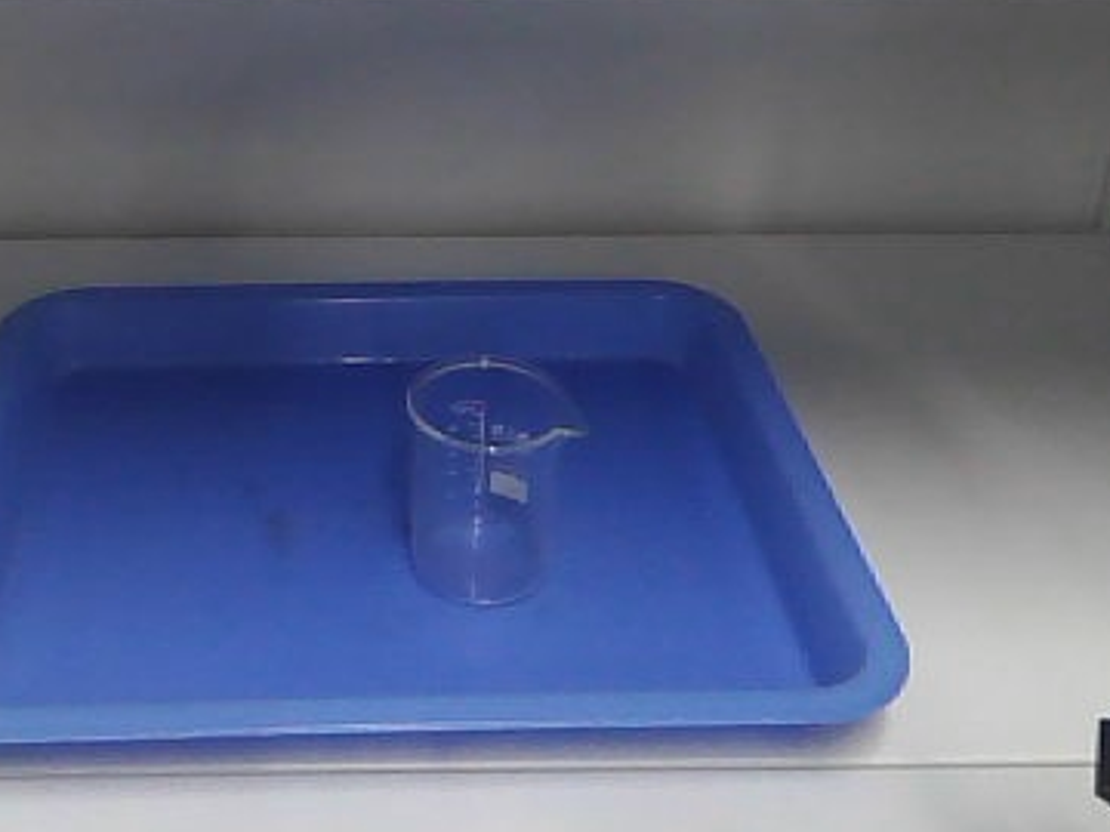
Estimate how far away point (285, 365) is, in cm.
69.1
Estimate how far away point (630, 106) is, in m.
0.792
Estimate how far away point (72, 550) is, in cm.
58.2
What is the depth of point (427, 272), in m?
0.778
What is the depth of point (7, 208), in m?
0.811
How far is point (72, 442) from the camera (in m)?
0.641
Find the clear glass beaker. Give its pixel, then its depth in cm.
(476, 516), 58.9 cm
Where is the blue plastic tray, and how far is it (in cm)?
(155, 519), 59.6 cm
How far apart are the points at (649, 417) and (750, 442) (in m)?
0.057
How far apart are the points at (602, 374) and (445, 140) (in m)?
0.172
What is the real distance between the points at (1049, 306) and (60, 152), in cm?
50.7
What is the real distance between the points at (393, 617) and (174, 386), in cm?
17.4
